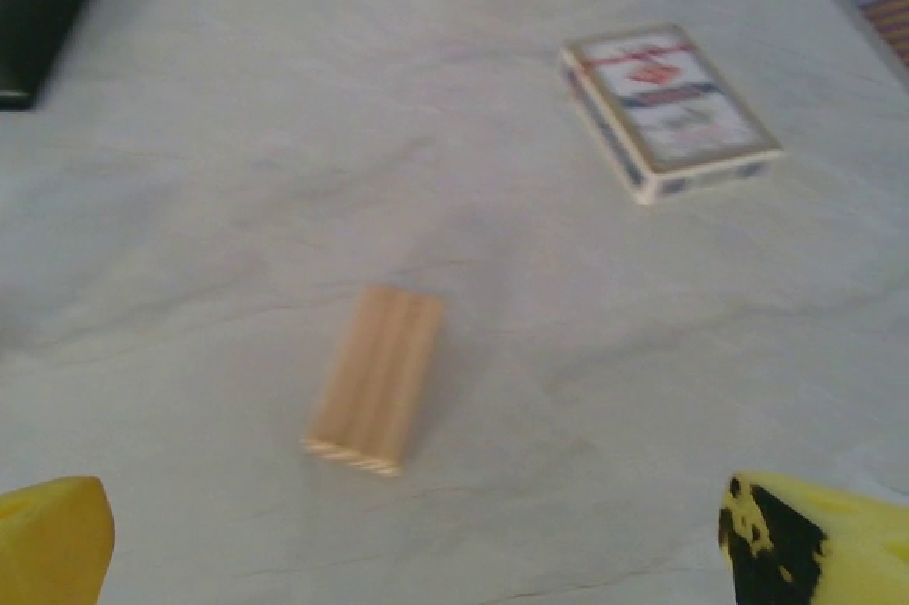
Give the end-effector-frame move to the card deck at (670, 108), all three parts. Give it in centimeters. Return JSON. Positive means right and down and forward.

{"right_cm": 11.4, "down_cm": -2.1, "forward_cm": 20.4}

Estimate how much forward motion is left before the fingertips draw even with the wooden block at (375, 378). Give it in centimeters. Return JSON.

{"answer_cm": 9.6}

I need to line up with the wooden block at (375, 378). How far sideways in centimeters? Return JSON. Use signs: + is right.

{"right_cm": -1.1}

